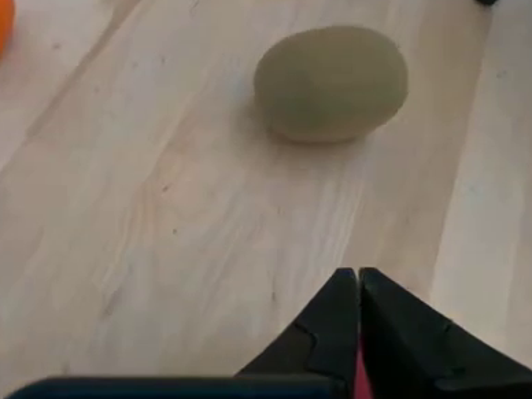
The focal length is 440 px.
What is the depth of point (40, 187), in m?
0.174
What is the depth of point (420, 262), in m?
0.223
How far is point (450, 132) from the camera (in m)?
0.260
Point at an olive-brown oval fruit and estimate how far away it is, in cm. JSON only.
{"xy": [332, 70], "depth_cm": 18.9}
